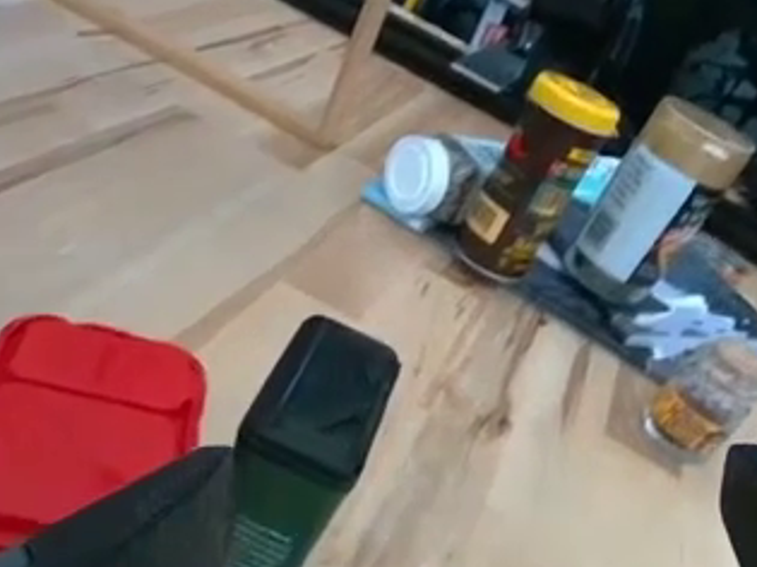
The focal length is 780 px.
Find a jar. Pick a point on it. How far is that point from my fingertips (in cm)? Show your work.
Where the fingertips would meet: at (463, 486), depth ≈ 11.0 cm
Jar: at (568, 121), depth ≈ 39.3 cm
Ahead = object depth - fingertip depth = 39.3 - 11.0 = 28.3 cm
Right of the fingertips ≈ 7.9 cm
Down from the fingertips ≈ -13.5 cm
Total distance = sqrt(ahead^2 + right^2 + down^2) = sqrt(28.3^2 + 7.9^2 + (-13.5)^2) = 32.3 cm
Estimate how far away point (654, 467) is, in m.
0.385
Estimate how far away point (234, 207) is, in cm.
41.0
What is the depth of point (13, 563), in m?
0.071
